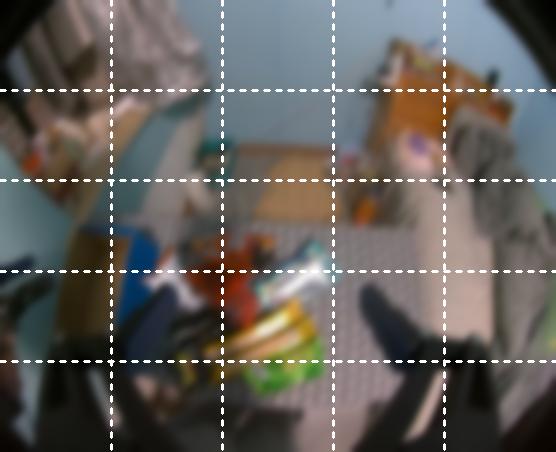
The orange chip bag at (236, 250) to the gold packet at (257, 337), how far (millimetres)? 158 millimeters.
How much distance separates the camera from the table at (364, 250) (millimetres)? 439 millimeters.
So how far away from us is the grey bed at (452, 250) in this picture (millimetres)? 650 millimeters.
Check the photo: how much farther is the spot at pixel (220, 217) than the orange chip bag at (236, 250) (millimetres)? 969 millimeters.
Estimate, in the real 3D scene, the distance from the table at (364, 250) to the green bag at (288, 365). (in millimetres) 286 millimeters.
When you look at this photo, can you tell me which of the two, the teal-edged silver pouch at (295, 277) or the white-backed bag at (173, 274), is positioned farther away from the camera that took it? The teal-edged silver pouch.
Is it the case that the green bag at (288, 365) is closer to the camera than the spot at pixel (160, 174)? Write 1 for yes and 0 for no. 1
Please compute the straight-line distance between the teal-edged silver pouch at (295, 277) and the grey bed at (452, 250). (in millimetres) 757 millimeters.
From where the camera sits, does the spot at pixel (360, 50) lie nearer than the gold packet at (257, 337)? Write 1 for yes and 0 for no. 0
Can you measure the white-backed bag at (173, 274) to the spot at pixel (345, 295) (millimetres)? 327 millimeters.
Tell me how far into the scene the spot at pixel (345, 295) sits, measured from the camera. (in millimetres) 399 millimeters.
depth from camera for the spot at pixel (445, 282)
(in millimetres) 592 millimeters.
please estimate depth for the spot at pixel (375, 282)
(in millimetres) 405 millimeters.
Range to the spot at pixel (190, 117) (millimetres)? 1231 millimeters.
